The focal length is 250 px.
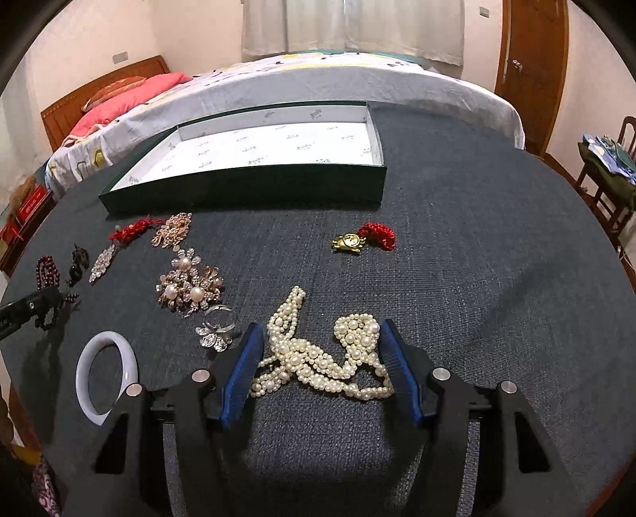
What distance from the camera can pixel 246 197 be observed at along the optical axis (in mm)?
198

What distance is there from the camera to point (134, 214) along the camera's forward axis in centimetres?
21.6

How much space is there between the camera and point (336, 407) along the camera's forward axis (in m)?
0.102

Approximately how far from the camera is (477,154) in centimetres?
26.7

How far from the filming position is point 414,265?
0.151 m

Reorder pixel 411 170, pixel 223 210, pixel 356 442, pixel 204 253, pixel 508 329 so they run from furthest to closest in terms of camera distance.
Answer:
pixel 411 170
pixel 223 210
pixel 204 253
pixel 508 329
pixel 356 442

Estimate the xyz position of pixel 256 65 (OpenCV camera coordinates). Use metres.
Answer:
(-0.328, -1.020, 0.890)

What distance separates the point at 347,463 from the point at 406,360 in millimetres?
59

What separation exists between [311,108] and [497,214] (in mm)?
285

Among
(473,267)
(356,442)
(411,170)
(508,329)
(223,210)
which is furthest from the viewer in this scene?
(411,170)

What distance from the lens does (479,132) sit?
0.356 m

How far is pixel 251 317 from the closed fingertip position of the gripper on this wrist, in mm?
42

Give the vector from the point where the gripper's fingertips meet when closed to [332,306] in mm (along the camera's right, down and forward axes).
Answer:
(5, -14, 7)

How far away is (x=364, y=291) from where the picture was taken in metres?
0.141

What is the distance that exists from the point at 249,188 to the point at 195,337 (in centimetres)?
12.5

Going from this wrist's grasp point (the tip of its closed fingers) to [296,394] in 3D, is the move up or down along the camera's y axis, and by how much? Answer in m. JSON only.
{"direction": "down", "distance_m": 0.026}

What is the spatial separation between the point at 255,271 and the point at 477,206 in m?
0.201

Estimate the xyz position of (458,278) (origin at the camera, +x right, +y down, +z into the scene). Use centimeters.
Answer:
(9.0, 0.8, 14.2)

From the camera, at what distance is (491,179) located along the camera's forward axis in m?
0.222

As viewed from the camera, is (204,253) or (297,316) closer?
(297,316)

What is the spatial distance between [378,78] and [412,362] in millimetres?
564

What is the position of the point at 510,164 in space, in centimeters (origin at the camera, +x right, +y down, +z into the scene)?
(28.1, -15.1, 25.6)

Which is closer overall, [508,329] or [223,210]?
[508,329]

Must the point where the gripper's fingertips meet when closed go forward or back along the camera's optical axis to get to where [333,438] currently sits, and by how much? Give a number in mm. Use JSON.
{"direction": "back", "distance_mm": 37}

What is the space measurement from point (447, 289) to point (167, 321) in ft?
0.593

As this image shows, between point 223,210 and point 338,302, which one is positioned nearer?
point 338,302

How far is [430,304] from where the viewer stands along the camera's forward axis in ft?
0.433
